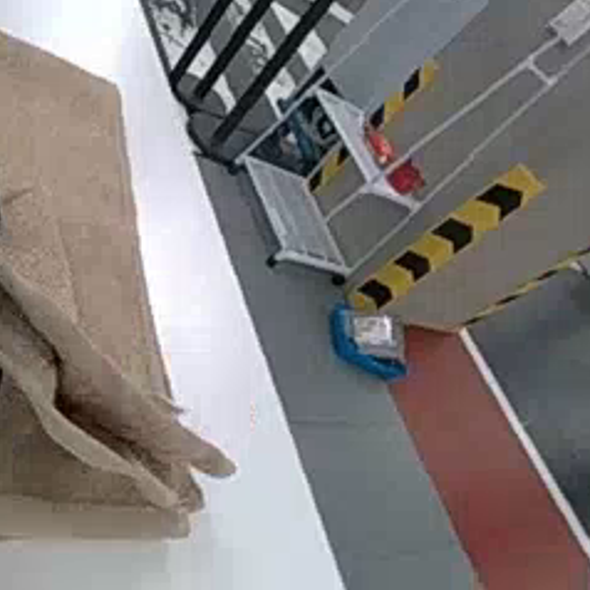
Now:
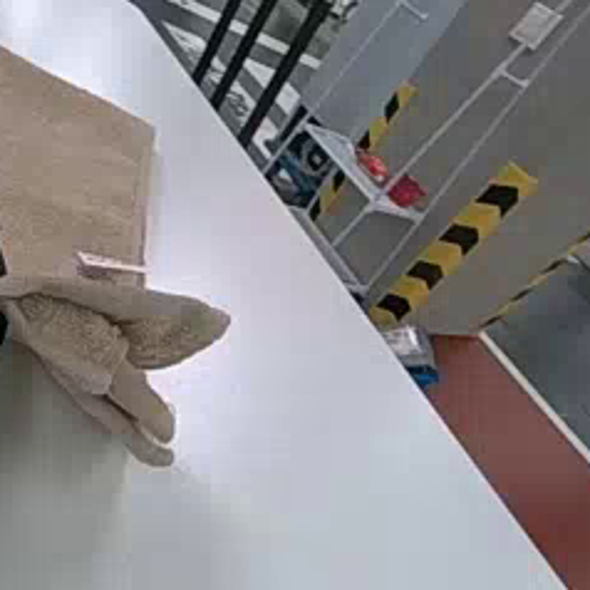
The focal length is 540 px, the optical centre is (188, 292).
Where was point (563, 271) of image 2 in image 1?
[563, 276]
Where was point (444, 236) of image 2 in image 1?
[438, 230]
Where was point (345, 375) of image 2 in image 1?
[196, 416]
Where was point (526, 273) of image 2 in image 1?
[518, 280]
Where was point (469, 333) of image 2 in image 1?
[449, 328]
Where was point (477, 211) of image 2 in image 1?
[476, 209]
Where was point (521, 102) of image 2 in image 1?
[543, 101]
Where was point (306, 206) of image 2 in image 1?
[306, 176]
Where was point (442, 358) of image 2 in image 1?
[413, 352]
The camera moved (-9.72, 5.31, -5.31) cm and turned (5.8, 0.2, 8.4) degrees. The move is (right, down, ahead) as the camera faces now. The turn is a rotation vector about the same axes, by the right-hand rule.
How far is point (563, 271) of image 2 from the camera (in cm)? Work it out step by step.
In image 1: (563, 276)
Lens distortion: small
Corrected for the turn = (563, 276) rotated by (-5.8, -0.2, -8.4) degrees = (557, 276)
Disparity in x = 557 - 563 = -6 px, too small to triangulate
Depth by eye: about 492.0 cm
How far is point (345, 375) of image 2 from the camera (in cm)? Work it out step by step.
In image 1: (196, 416)
Lens distortion: small
Corrected for the turn = (196, 416) rotated by (-5.8, -0.2, -8.4) degrees = (217, 472)
Disparity in x = 217 - 345 = -128 px
Pixels from centre = 217 - 188 = 29 px
Depth = (focal length * move right - pixels from centre * move ahead) / disparity = (540 * (-9.72) - 29 * (-5.31)) / (-128) = (-5248.8 - (-153.99)) / (-128) = -5094.81 / (-128) = 39.8 cm
